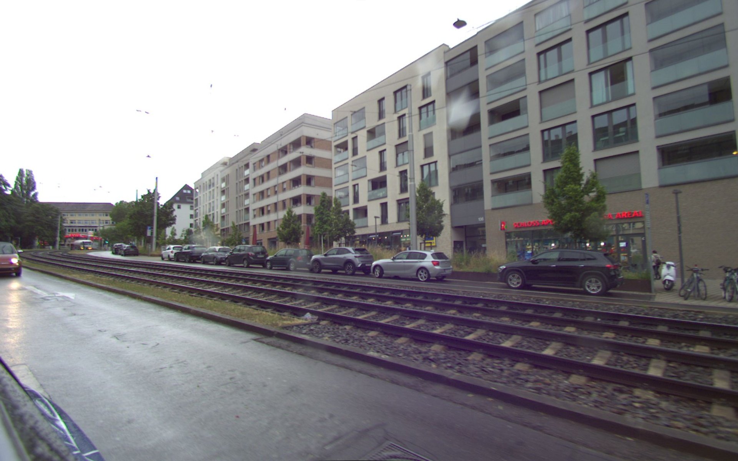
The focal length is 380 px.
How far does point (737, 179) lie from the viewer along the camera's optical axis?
19.6 meters

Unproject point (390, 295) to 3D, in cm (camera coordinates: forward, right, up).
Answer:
(1222, 87, -206)

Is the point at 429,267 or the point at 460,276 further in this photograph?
the point at 460,276

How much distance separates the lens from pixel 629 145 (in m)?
23.4

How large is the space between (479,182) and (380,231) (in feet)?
43.4

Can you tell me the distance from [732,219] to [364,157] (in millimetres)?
32425

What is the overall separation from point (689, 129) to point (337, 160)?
35464 mm

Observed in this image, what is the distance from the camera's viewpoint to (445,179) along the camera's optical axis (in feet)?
115

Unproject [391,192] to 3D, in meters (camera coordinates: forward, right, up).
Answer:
(40.79, 3.04, 3.79)

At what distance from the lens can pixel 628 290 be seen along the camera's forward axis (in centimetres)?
1493

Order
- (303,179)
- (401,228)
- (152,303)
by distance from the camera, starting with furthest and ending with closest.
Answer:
(303,179) → (401,228) → (152,303)

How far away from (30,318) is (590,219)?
19809mm

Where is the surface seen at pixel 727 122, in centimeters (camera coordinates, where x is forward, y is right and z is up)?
(1991, 1891, 539)

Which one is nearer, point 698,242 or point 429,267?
point 429,267

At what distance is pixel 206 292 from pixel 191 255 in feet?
81.3

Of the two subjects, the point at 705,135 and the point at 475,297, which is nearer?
the point at 475,297

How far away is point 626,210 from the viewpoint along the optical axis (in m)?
23.4

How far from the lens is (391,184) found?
40.8 m

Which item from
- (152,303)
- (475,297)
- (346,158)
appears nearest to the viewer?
(152,303)

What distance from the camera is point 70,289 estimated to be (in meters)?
12.3

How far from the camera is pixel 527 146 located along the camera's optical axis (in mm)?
32661

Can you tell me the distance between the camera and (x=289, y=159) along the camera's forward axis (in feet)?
199

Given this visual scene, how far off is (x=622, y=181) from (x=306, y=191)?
41.4 m
